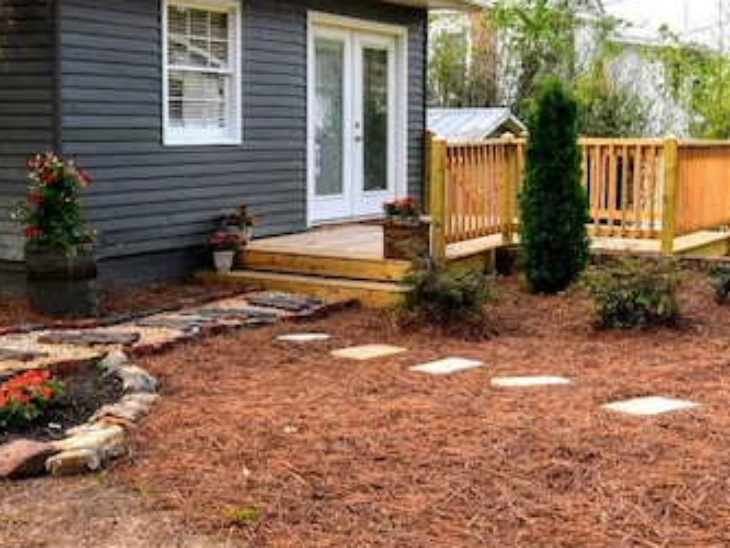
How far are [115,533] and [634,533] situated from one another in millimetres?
1575

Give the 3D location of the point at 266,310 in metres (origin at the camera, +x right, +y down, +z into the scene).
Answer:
(-0.69, 0.25, 7.70)

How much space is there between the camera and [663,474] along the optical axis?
3.69 metres

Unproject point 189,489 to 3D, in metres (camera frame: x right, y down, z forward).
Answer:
(-0.59, 0.73, 3.71)

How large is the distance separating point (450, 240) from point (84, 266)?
2858mm

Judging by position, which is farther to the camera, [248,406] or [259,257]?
[259,257]

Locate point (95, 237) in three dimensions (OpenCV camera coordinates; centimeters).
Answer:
(-189, -26, 770)

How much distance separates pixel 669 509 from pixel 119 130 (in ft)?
19.5

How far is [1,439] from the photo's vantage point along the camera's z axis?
4410 mm

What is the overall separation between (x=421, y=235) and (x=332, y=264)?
33.4 inches

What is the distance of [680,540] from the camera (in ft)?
10.1

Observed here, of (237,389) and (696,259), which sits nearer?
(237,389)

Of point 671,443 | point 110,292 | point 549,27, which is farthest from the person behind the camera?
point 549,27

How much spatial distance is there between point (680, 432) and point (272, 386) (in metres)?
2.07

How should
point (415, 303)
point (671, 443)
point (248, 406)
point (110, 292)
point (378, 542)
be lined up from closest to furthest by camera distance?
1. point (378, 542)
2. point (671, 443)
3. point (248, 406)
4. point (415, 303)
5. point (110, 292)

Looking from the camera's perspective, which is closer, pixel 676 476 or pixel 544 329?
pixel 676 476

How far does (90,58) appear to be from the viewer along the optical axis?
7.94 m

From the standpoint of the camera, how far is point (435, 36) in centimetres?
1866

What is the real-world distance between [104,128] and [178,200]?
0.96 meters

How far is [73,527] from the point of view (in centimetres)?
344

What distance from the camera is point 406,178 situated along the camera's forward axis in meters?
11.5

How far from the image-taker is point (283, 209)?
391 inches

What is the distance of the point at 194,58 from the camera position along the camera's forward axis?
896cm
